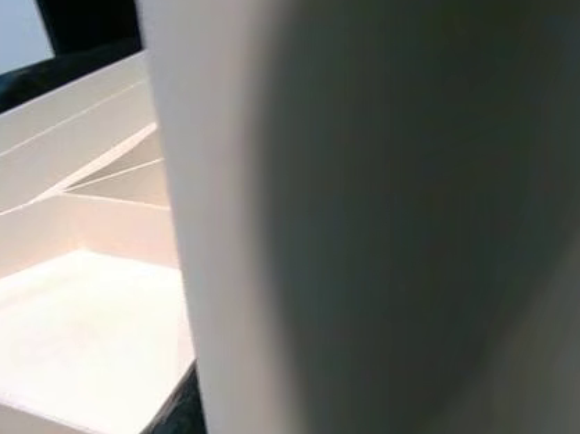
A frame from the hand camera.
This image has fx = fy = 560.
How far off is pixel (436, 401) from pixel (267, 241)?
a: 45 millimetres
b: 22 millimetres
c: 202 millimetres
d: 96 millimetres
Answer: b
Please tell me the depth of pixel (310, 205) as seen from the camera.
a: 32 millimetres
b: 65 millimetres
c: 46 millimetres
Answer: c
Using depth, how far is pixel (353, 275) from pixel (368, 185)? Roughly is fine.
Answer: 8 millimetres
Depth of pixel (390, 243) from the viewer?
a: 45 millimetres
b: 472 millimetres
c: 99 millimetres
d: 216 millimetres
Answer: a
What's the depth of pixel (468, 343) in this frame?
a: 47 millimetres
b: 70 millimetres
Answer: a
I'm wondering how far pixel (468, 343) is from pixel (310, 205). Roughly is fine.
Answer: 18 millimetres
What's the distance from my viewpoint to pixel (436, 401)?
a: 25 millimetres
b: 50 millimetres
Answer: b
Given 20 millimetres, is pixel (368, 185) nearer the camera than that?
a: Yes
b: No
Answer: b
